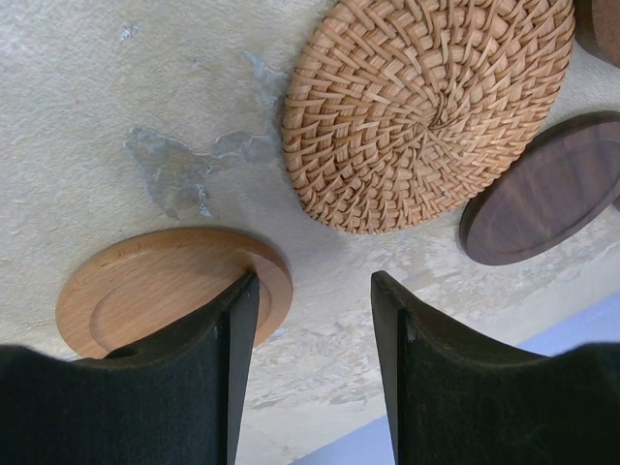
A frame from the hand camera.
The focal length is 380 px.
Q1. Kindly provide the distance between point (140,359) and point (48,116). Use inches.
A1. 2.6 in

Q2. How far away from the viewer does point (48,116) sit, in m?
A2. 0.091 m

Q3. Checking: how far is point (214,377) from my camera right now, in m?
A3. 0.087 m

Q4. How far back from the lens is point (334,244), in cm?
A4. 16.2 cm

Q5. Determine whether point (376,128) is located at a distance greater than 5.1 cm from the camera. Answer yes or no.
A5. Yes

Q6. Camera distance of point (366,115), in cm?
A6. 11.2 cm

